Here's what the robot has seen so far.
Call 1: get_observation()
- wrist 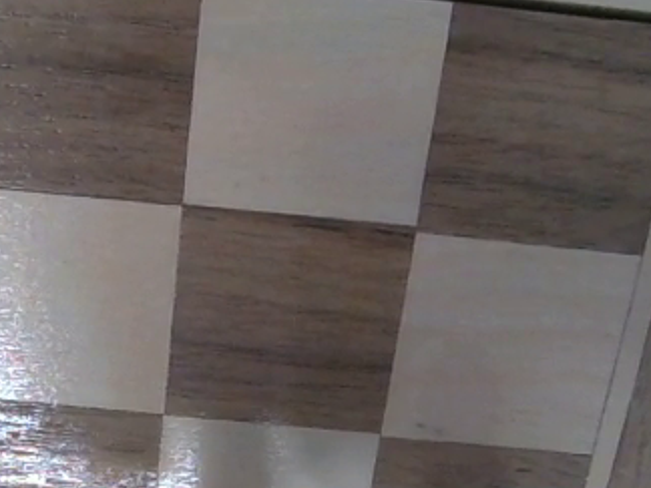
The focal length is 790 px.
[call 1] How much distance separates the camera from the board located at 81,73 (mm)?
96

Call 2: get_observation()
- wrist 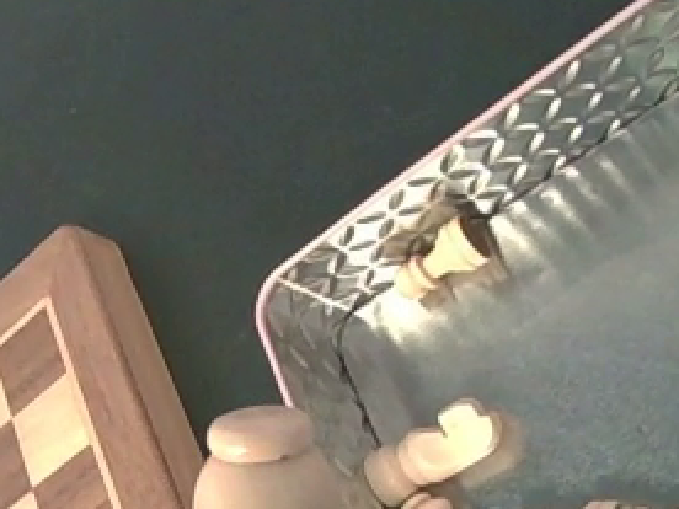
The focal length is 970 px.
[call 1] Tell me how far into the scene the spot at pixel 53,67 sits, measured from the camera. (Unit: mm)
95

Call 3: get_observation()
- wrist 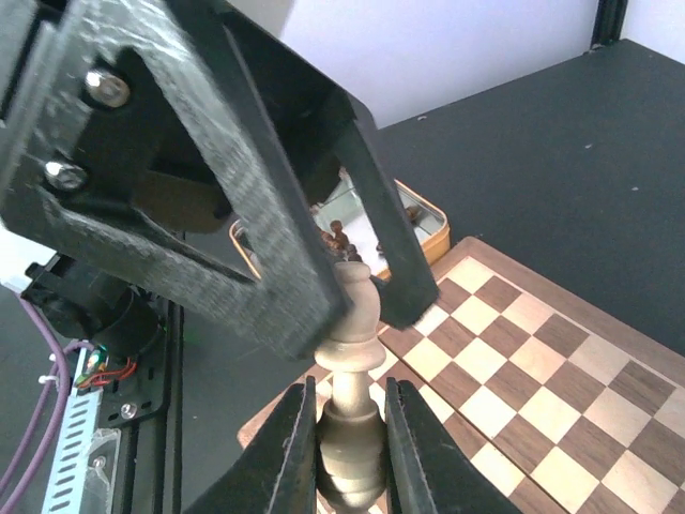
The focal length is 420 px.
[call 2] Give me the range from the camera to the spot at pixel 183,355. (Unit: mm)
336

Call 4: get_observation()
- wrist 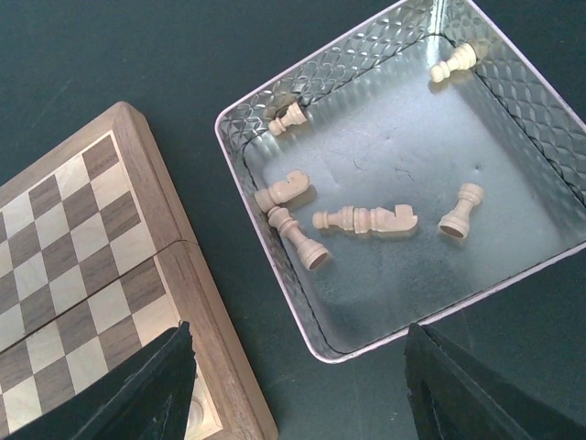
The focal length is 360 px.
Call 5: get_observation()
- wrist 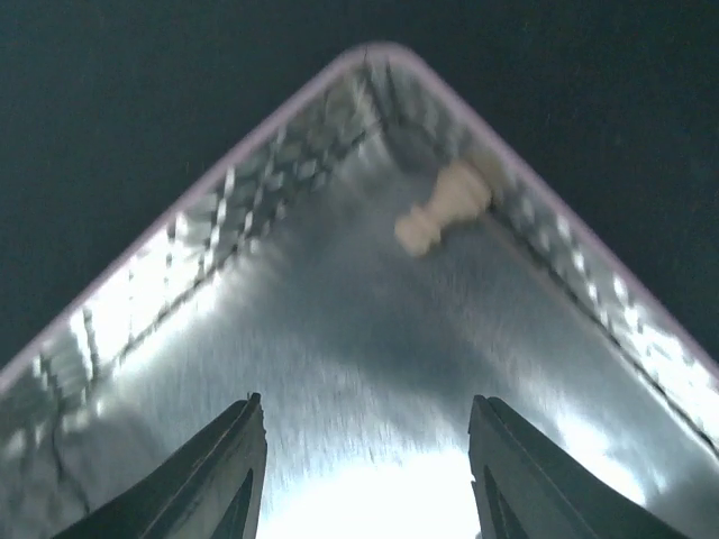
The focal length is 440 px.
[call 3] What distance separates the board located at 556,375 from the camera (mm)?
312

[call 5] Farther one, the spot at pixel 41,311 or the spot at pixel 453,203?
spot at pixel 41,311

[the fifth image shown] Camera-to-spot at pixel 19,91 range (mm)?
171

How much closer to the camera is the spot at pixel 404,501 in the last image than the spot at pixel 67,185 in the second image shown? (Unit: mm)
258

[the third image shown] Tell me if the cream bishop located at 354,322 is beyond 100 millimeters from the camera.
nope

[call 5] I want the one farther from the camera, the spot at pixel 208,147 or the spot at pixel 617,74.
spot at pixel 208,147

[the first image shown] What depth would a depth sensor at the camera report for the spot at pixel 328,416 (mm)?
110

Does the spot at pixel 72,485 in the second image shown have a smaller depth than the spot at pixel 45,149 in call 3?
nope

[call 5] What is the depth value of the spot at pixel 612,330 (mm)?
120

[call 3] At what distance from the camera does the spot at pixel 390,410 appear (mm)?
79

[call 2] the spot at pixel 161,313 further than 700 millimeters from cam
nope

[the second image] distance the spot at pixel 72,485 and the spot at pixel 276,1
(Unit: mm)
189

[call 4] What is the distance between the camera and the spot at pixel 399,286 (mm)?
222

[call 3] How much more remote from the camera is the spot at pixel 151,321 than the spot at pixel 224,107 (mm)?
373

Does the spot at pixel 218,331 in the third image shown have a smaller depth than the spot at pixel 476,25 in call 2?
nope

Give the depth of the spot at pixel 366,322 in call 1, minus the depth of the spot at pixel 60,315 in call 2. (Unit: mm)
-232

